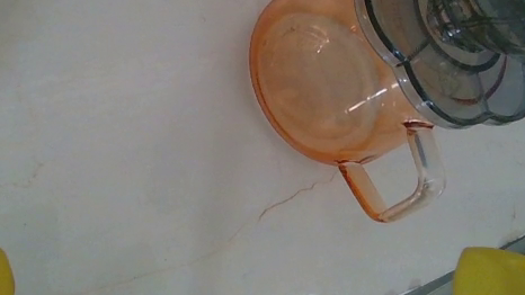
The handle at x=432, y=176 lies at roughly 7 inches from the camera.
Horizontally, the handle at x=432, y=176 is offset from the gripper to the right.
